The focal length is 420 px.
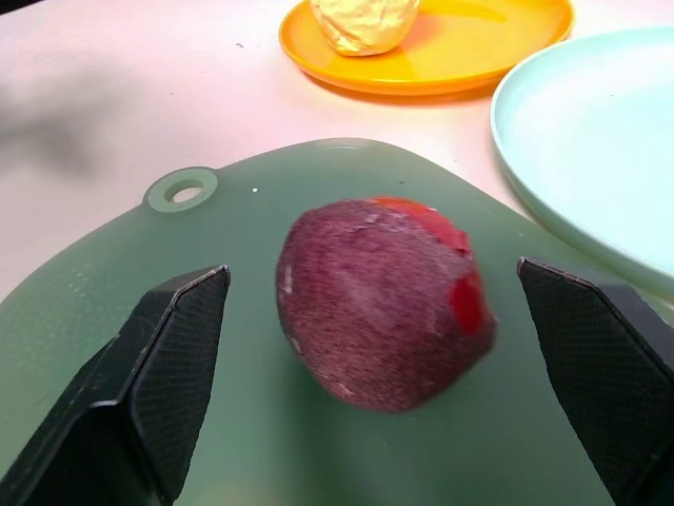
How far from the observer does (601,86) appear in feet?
0.744

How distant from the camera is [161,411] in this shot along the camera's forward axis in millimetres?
64

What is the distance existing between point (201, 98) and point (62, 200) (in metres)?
0.115

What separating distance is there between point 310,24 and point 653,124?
24.2 cm

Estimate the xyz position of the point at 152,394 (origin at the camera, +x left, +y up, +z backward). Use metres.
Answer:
(0.027, -0.021, -0.062)

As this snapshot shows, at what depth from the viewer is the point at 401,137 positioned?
0.225m

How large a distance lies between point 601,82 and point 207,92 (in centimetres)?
24.5

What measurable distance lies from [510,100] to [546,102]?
0.066 feet

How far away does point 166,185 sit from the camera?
217mm

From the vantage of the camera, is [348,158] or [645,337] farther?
[348,158]

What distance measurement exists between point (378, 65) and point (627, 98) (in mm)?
147

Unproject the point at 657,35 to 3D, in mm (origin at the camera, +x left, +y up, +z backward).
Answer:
(-184, 123, -234)

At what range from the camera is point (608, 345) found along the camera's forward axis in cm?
6.9

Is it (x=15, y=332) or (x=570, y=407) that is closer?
(x=570, y=407)

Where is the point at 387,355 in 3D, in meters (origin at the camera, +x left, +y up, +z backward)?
(-0.013, -0.024, -0.095)

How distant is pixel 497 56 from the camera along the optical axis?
273mm

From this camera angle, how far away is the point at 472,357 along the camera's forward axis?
0.099 metres

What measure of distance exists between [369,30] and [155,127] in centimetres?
15.3

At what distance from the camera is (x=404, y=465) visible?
0.110 m

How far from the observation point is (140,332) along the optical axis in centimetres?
6.6

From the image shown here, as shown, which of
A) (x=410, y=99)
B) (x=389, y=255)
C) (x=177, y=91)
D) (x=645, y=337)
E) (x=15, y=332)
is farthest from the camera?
(x=177, y=91)

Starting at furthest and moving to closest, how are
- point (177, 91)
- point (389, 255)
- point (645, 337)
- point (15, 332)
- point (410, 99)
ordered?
point (177, 91), point (410, 99), point (15, 332), point (389, 255), point (645, 337)

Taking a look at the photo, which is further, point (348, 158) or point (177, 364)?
point (348, 158)
